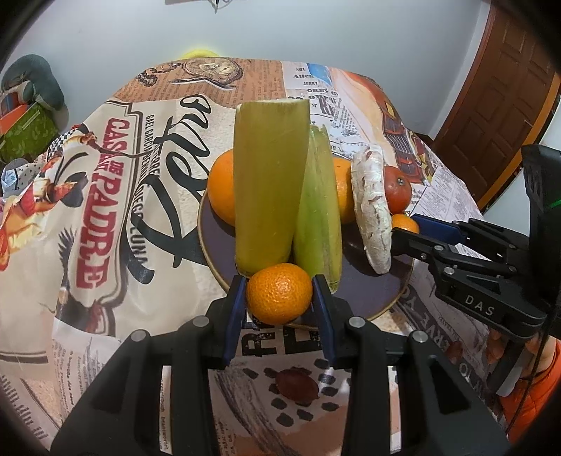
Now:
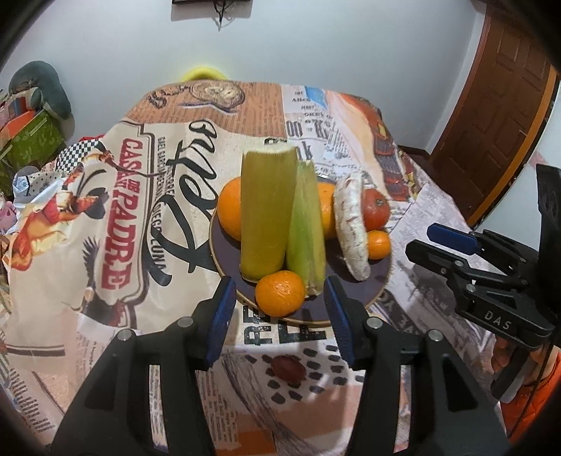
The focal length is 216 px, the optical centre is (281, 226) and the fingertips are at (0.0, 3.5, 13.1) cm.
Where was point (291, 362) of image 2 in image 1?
[300, 376]
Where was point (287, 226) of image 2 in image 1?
[296, 206]
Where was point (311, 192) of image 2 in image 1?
[325, 164]
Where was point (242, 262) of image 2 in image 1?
[238, 253]
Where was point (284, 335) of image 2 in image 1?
[291, 343]
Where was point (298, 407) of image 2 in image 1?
[308, 427]
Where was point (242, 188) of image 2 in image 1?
[235, 155]
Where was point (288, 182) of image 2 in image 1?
[297, 145]
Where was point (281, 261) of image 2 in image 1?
[287, 252]
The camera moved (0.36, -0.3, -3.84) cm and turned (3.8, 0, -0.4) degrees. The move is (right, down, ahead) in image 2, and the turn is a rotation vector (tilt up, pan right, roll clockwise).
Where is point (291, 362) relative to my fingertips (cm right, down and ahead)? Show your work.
In image 1: (300, 376)
Lens distortion: too large to triangulate
Estimated depth ≈ 13.9 cm
Right of the camera ≈ 0.8 cm
Down from the camera ≈ 10.2 cm
From the fingertips = (right, down, depth) - fingertips = (0.8, 10.2, 13.9) - (0.0, 3.5, 13.1) = (0.8, 6.7, 0.8) cm
Would the fingertips close on that exact spot? no
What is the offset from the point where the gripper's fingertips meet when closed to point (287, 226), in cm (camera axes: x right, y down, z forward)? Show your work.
In image 1: (296, 206)
Lens distortion: small
Corrected for the turn = (296, 206) rotated by (-3.8, 0, 0.4) degrees = (296, 220)
Disparity in x = 296 - 287 = 9 px, too small to triangulate
Estimated depth ≈ 15.8 cm
Right of the camera = (x - centre x) · depth / focal length = (287 - 281) · 15.8 / 216 = 0.4 cm
Down from the camera = (y - centre y) · depth / focal length = (226 - 226) · 15.8 / 216 = 0.0 cm
From the fingertips = (right, down, depth) - fingertips = (0.4, 0.0, 15.8) - (0.0, 3.5, 13.1) = (0.4, -3.5, 2.7) cm
Would the fingertips close on that exact spot? no
